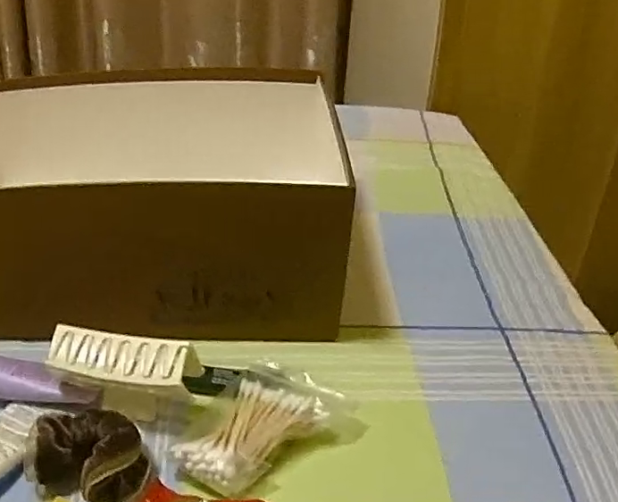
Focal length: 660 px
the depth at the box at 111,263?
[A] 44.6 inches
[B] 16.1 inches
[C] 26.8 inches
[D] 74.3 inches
[B]

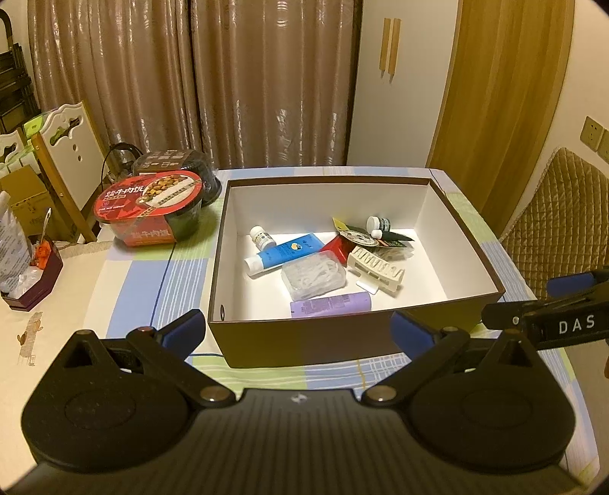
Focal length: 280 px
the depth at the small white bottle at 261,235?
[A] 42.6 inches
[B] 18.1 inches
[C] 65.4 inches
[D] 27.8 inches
[B]

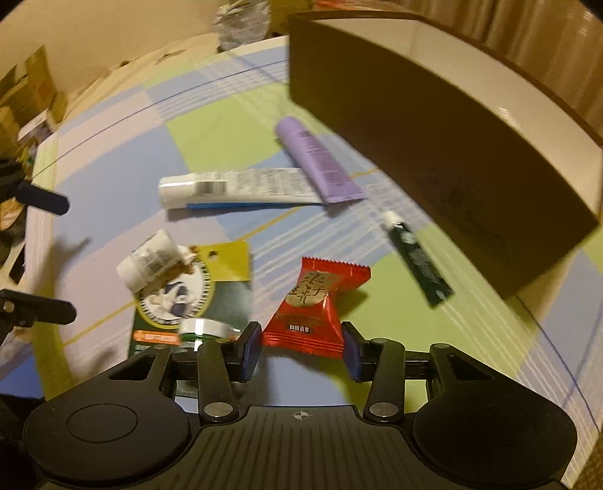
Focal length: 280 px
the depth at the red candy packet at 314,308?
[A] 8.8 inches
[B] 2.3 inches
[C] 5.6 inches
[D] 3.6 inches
[C]

